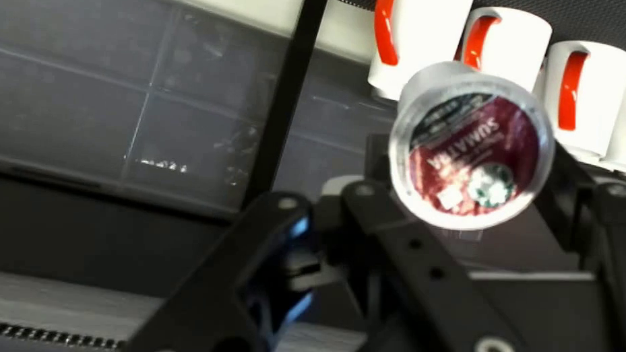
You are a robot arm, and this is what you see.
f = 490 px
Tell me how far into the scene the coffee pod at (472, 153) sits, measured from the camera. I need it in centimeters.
Around 14.3 cm.

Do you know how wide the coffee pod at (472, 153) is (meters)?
Around 0.048 m, I'd say.

